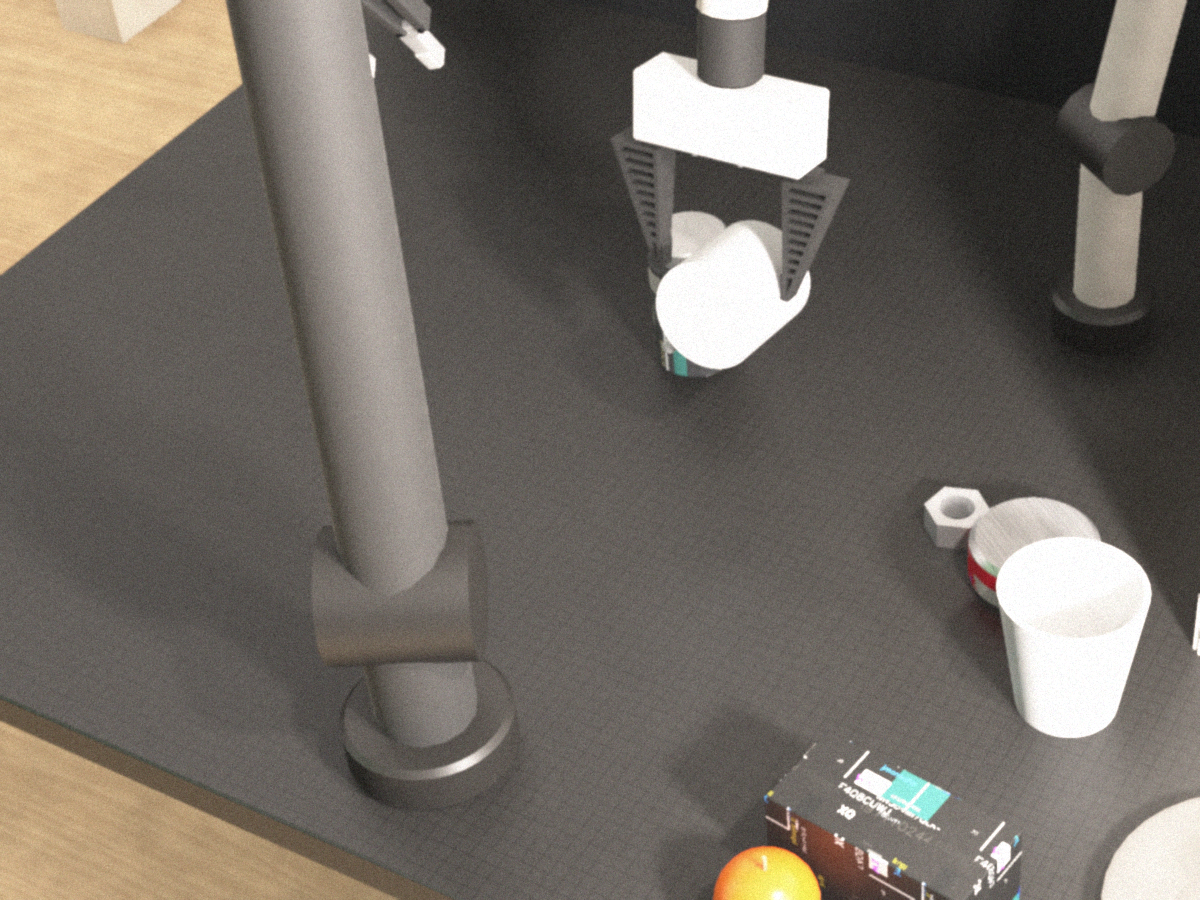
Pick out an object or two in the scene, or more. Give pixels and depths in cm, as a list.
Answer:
- cup [1071,607]: 137.4 cm

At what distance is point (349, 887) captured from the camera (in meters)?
2.351

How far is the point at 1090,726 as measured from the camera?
1349 millimetres

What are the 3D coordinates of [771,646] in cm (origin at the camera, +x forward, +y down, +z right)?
(143.7, 12.8, 11.2)

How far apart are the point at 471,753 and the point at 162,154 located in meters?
0.833

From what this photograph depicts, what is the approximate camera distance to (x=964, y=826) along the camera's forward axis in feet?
3.996

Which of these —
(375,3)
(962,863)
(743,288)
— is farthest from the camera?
(743,288)

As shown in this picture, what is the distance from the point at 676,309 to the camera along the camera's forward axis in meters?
1.477

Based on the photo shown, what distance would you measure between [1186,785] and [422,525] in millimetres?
482

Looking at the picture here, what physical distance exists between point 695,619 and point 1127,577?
28.8 cm

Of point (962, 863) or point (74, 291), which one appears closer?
point (962, 863)

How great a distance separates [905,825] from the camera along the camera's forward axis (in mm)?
1222

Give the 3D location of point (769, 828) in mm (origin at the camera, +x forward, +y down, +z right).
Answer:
(1264, 217, 97)

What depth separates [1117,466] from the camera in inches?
60.60

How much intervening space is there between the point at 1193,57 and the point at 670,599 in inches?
26.93

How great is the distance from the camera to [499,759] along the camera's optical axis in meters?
1.358

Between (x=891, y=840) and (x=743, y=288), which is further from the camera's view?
(x=743, y=288)

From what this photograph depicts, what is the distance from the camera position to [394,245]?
1.158 meters
